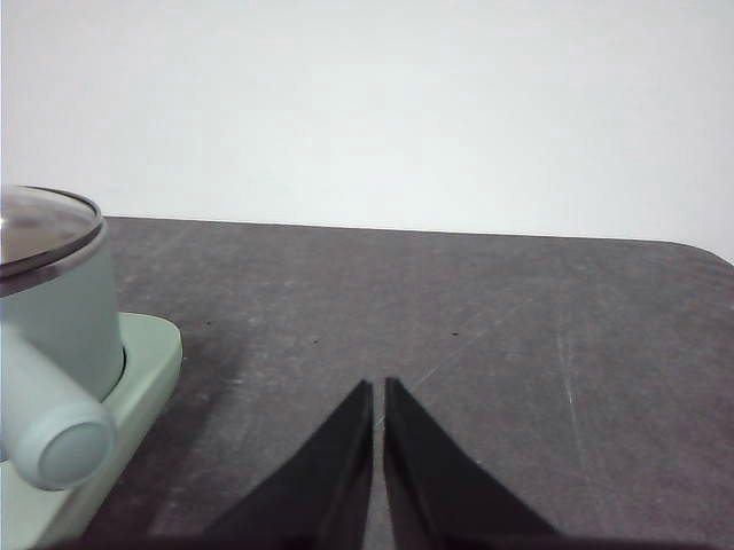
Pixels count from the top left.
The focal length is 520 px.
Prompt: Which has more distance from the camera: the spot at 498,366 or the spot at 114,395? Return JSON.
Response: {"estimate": "spot at 498,366"}

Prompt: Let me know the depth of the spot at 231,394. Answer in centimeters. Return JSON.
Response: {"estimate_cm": 38.1}

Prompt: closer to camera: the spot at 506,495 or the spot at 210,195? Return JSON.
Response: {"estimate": "spot at 506,495"}

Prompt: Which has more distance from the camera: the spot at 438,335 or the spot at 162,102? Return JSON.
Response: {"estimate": "spot at 162,102"}

